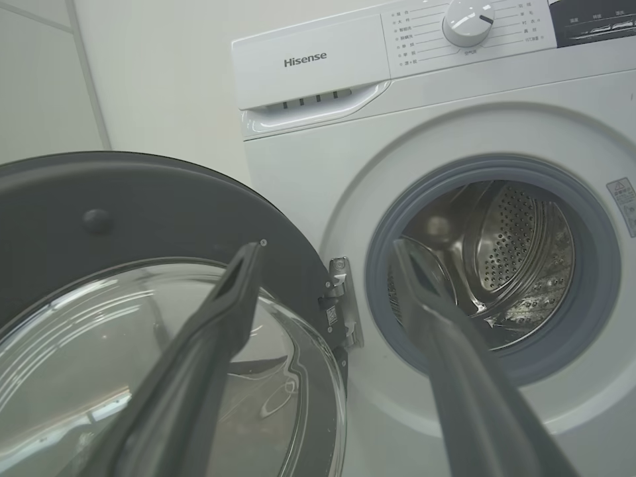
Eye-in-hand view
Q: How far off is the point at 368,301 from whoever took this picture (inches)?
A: around 18.9 in
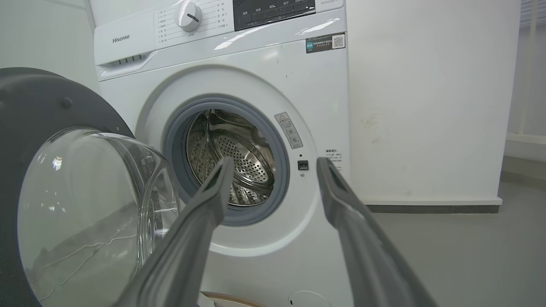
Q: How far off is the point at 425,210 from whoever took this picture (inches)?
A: around 38.3 in
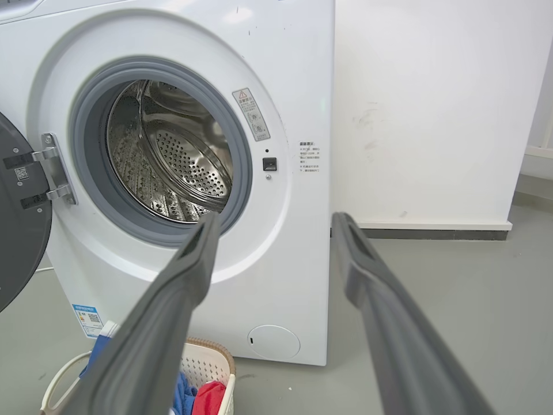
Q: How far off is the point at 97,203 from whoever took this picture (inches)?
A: around 21.9 in
